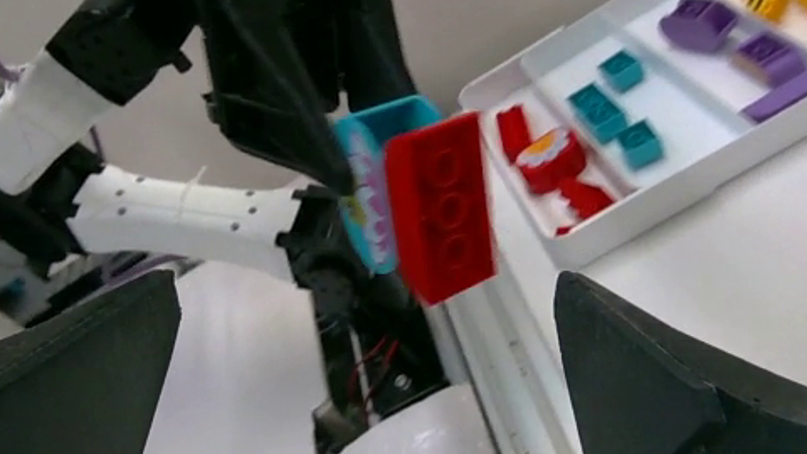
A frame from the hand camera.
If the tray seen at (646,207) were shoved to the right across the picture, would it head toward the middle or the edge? The edge.
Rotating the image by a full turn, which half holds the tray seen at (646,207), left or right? Right.
